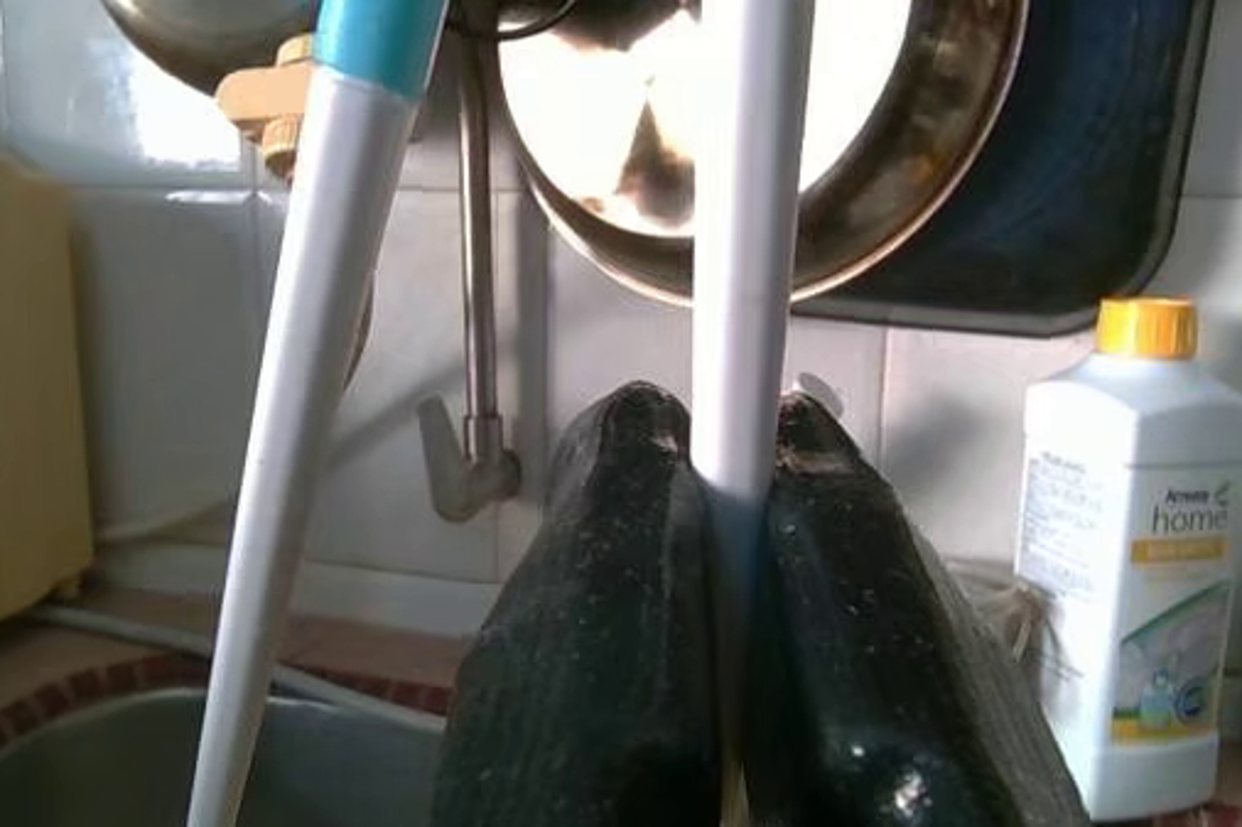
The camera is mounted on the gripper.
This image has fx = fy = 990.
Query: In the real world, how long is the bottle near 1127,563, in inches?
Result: 8.9
